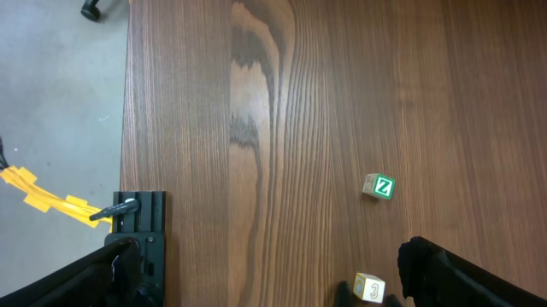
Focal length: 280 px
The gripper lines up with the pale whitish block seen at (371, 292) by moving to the right.
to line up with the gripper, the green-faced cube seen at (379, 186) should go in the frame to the left.
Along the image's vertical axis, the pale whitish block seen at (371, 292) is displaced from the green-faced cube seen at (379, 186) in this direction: down.
